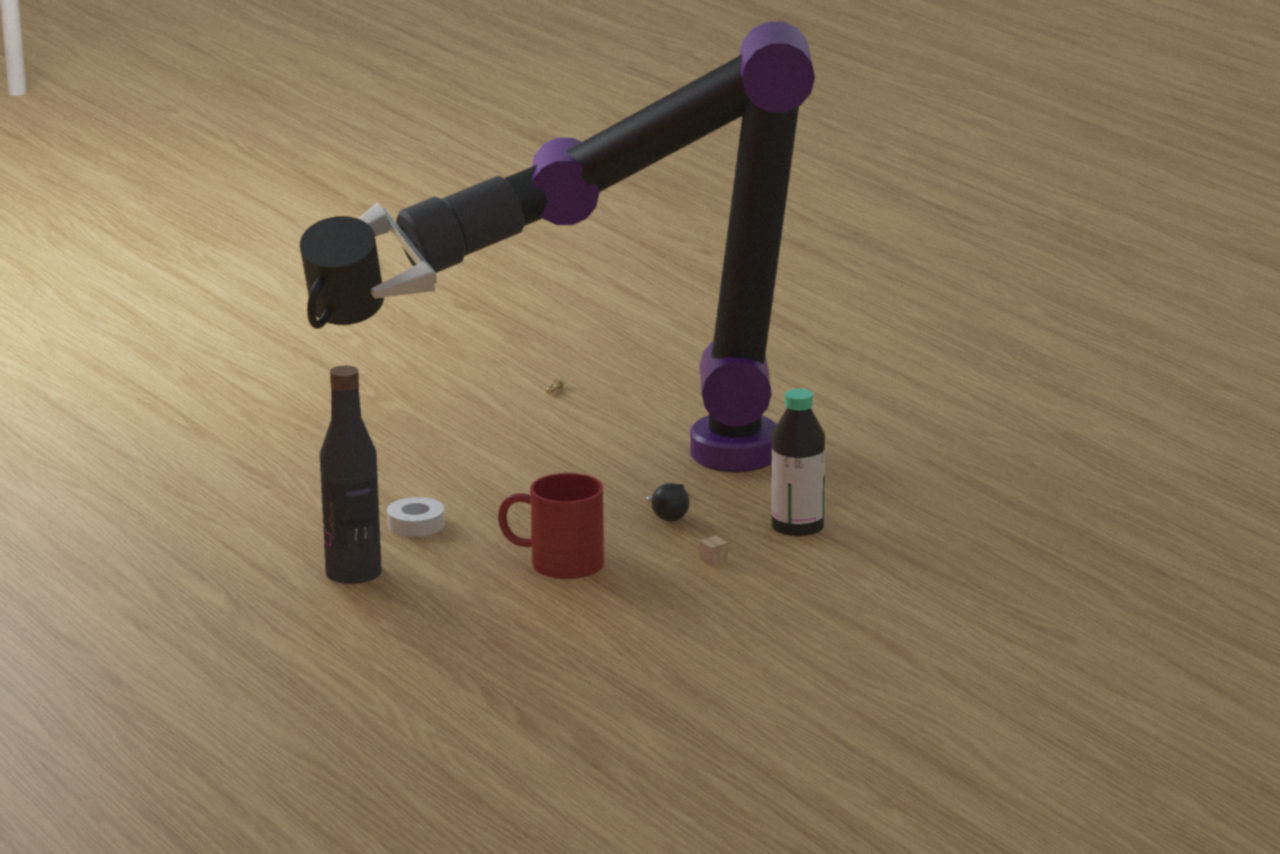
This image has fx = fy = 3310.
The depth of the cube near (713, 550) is 3.52 metres.
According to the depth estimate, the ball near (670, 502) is 3.60 metres from the camera.
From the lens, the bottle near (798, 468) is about 3.56 metres away.
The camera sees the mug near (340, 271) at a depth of 3.64 metres.
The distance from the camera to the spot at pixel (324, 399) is 3.96 metres.
